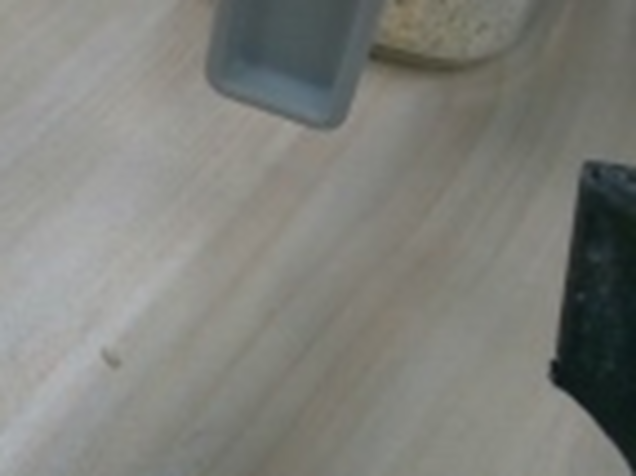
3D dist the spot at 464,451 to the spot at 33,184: 0.079 m
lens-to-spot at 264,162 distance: 0.168 m
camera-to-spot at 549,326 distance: 0.161 m
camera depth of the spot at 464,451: 0.147 m
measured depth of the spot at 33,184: 0.156 m
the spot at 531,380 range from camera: 0.156 m
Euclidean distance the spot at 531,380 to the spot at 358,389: 0.027 m
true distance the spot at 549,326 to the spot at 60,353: 0.076 m
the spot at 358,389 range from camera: 0.149 m
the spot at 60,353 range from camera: 0.142 m
